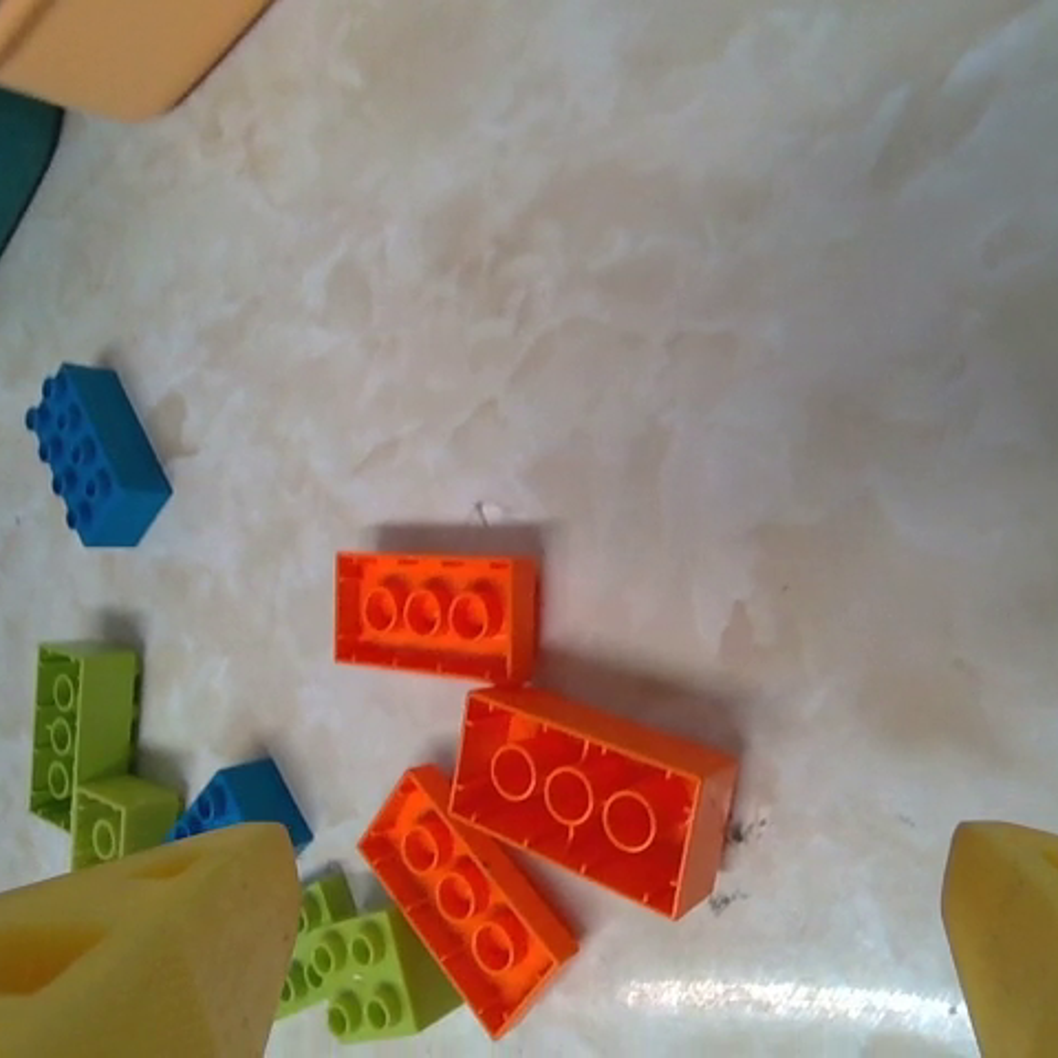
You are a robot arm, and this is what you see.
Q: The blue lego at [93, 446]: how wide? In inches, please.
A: About 1.4 in across.
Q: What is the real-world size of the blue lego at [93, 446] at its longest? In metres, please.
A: About 0.068 m.
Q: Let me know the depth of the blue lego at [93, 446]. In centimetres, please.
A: The camera is 30.3 cm from the blue lego at [93, 446].
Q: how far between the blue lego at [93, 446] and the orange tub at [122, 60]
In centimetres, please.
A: That's roughly 12.7 cm.
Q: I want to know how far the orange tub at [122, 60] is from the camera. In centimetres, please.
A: The orange tub at [122, 60] sits about 27.9 cm away.
